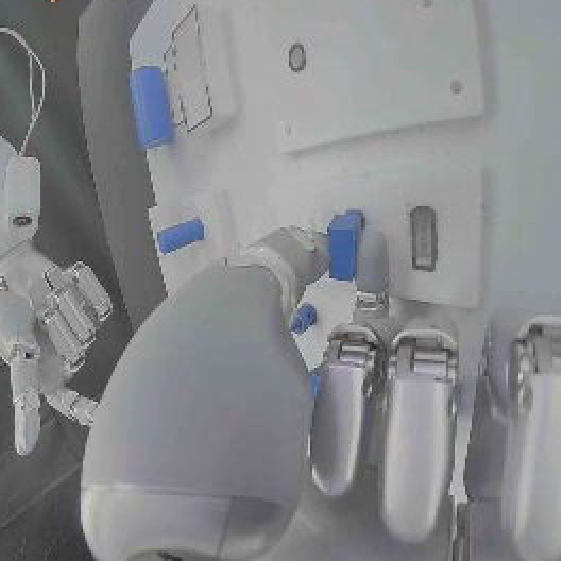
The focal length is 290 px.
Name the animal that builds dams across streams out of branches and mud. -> The beaver
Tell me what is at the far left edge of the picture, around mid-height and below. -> It is another robotic hand with pale, jointed fingers.
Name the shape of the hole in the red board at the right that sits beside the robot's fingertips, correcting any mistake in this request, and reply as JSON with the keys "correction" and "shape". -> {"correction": "The board is white, not red.", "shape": "elongated rectangle"}
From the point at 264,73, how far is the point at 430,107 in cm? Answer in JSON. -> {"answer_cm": 10.3}
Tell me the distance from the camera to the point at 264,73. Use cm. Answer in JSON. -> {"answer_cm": 15.8}
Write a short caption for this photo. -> Robot hand doing a pegboard task
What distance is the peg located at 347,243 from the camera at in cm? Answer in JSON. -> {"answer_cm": 12.0}
